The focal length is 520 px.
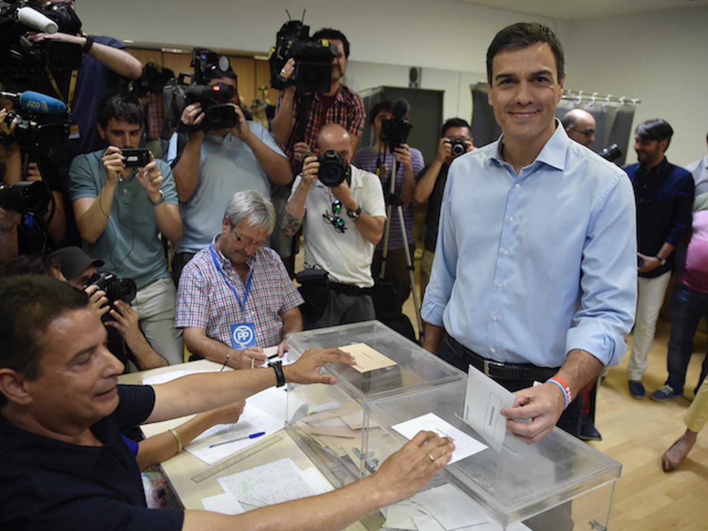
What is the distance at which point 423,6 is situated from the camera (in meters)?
5.33

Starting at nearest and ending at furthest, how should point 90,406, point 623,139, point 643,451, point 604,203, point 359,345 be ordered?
point 90,406 < point 604,203 < point 359,345 < point 643,451 < point 623,139

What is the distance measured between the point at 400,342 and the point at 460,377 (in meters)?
0.31

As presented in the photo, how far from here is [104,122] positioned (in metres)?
2.33

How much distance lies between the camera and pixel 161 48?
14.4 ft

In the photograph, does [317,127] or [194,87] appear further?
[317,127]

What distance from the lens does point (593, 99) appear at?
4.82m

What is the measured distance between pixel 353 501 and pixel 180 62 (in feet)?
14.6

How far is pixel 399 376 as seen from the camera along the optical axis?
1.43m

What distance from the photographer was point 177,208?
245 centimetres

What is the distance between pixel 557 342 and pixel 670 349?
2564mm

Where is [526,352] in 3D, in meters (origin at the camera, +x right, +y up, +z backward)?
(0.45, -0.23, -1.37)

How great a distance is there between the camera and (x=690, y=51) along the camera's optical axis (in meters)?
5.09

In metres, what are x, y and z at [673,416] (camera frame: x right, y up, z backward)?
(1.93, -0.91, -3.17)

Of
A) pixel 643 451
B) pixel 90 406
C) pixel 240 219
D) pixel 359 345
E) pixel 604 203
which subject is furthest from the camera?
pixel 643 451

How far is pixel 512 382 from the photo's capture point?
56.4 inches

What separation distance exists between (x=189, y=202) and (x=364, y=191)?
91 cm

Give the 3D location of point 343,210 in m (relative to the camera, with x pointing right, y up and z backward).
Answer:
(-0.06, 0.29, -2.73)

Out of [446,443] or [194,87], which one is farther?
[194,87]

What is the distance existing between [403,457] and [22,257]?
1449mm

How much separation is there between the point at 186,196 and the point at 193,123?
353 millimetres

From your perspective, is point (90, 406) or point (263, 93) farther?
point (263, 93)

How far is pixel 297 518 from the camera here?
978mm
